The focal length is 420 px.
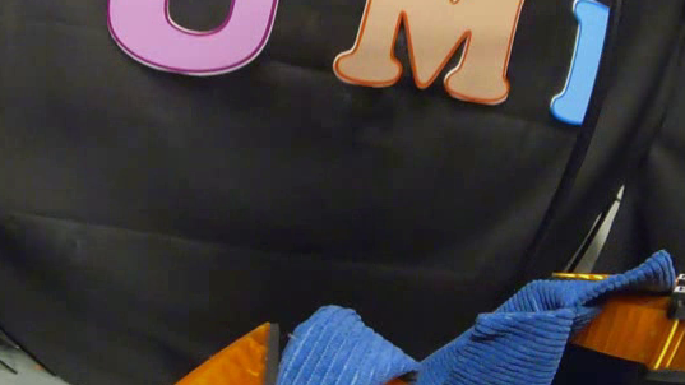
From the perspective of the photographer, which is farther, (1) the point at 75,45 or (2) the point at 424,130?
(2) the point at 424,130

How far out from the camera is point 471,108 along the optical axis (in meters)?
0.638

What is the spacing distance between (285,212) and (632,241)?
2.515 ft

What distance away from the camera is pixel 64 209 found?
22.16 inches

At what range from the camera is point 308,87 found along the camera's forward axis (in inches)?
22.00

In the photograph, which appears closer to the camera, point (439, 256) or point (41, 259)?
point (41, 259)

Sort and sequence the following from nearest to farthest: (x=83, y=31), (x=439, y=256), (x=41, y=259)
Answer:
(x=83, y=31) → (x=41, y=259) → (x=439, y=256)

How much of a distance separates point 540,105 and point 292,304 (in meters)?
0.618

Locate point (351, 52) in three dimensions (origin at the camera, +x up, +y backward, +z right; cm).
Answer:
(21.9, -53.7, 1.6)

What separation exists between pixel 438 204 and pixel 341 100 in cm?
28.2

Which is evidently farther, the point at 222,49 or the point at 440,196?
the point at 440,196

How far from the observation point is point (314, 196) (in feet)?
2.107

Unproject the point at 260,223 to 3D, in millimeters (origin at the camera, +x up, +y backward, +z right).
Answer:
(-59, -644, -130)

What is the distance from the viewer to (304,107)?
22.52 inches

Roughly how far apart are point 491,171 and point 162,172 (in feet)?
1.846

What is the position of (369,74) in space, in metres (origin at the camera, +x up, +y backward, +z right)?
(0.189, -0.559, 0.041)

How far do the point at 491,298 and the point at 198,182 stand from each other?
67.3 cm

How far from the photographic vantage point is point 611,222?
2.611 feet

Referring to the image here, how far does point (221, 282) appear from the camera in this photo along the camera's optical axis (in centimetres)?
67.6

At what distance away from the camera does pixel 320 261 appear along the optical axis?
0.707 metres

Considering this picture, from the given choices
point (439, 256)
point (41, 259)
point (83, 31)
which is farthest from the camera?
point (439, 256)

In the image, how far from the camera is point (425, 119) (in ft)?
2.050

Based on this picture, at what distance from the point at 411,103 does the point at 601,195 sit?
503mm
